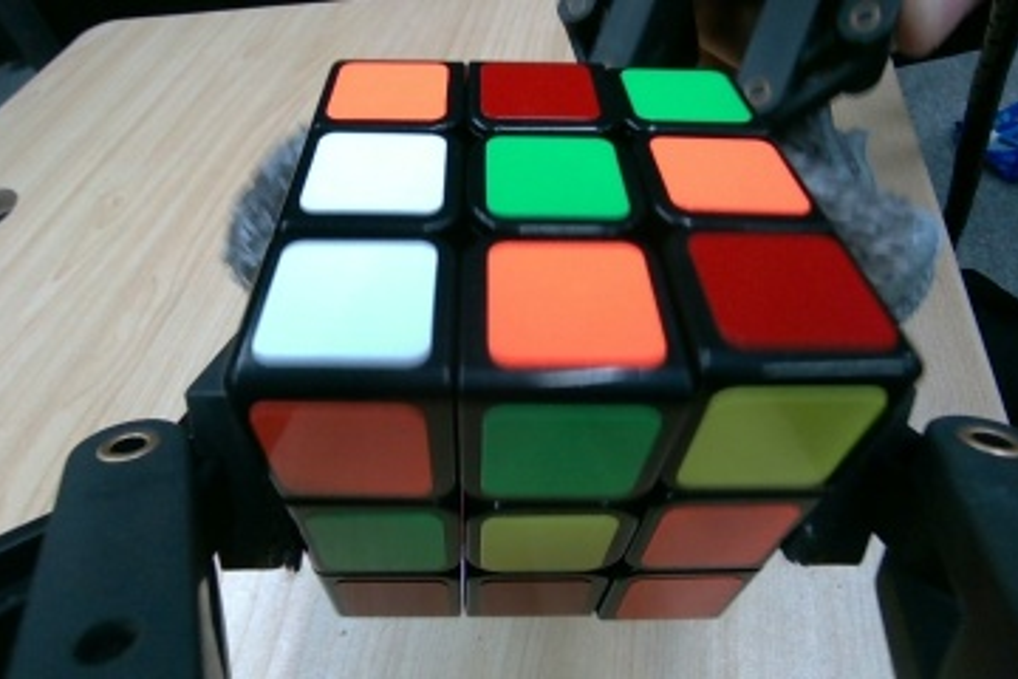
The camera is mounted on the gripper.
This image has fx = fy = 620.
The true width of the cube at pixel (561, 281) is 6.3 centimetres.
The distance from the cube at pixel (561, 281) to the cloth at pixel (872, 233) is 7.3 centimetres.
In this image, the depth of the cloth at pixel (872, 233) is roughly 10.5 centimetres.
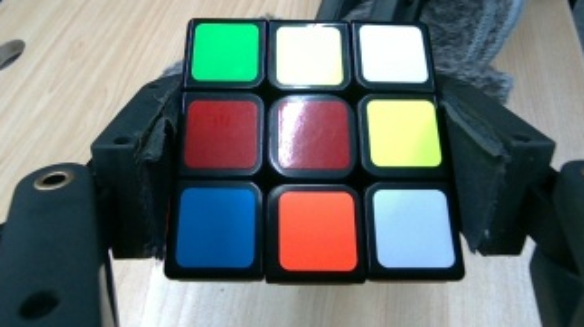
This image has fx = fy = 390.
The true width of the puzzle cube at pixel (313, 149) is 5.7 centimetres.
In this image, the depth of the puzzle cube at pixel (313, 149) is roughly 8.4 centimetres.
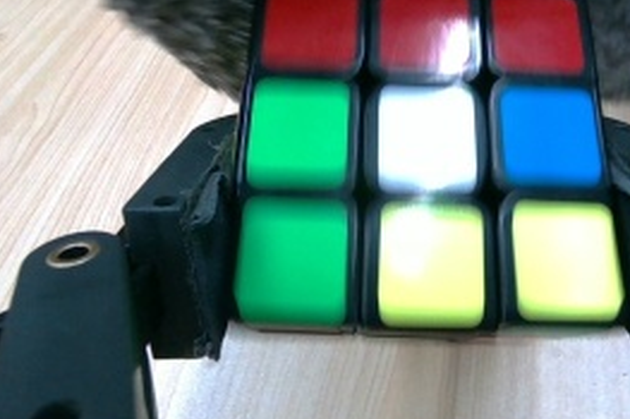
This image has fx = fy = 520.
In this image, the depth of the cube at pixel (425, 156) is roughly 8.0 centimetres.
